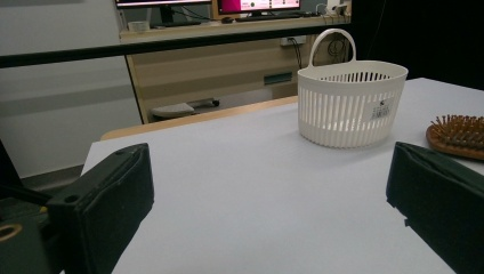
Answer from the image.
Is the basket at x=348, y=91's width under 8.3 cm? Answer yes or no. no
